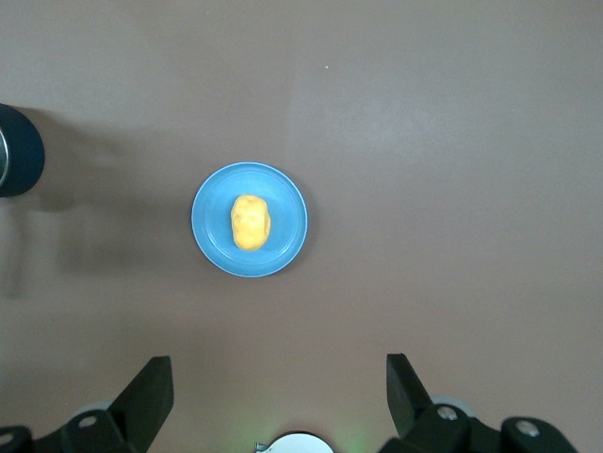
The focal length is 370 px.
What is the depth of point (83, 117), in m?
0.620
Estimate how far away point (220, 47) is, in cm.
59.3
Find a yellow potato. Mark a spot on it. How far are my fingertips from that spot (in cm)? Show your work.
Where the fingertips would meet: pixel (279, 360), depth ≈ 16.4 cm
Yellow potato: pixel (250, 216), depth ≈ 58.7 cm
Forward = object depth − fingertip depth = 58.7 − 16.4 = 42.3 cm
Right of the fingertips ≈ -7.6 cm
Down from the fingertips ≈ -7.8 cm
Total distance = √(forward² + right² + down²) = √(42.3² + (-7.6)² + (-7.8)²) = 43.7 cm
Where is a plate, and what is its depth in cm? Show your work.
Location: (243, 178)
Edges: (191, 219), (307, 219)
Size in pixels = 307 − 191 = 116 px
Real size ≈ 20.0 cm
Depth = focal length × real size / size in pixels = 370 × 20.0 / 116 = 63.8 cm
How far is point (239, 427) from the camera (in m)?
0.721
